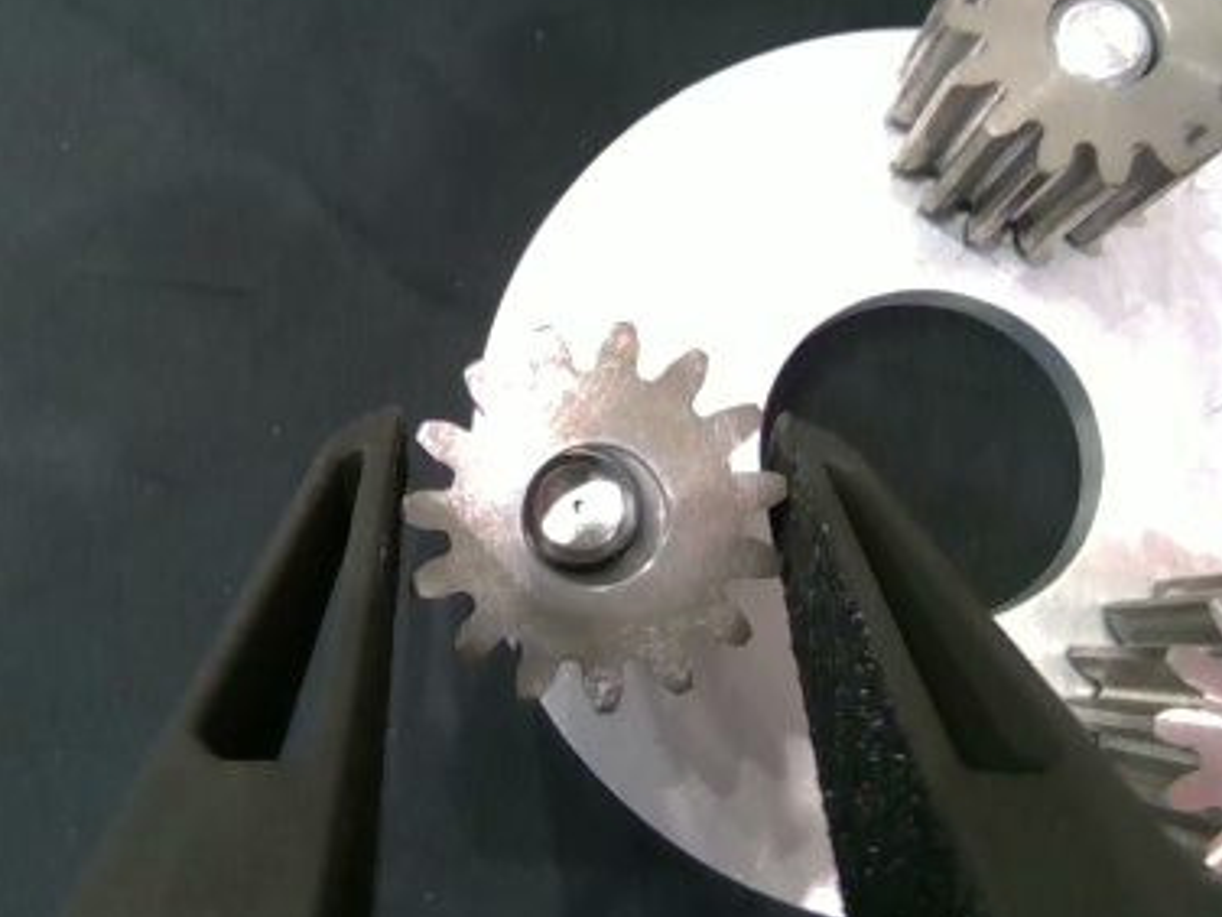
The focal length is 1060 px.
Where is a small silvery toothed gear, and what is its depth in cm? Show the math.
Position in the image: (596, 508)
Endpoints: (568, 348), (625, 678)
Size in pixels = √((625 − 568)² + (678 − 348)²) = 335 px
Actual size ≈ 3.6 cm
Depth = focal length × actual size ÷ size in pixels = 1060 × 3.6 ÷ 335 = 11.4 cm
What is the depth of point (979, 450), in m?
0.163
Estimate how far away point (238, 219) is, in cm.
17.7
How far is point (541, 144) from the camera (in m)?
0.176
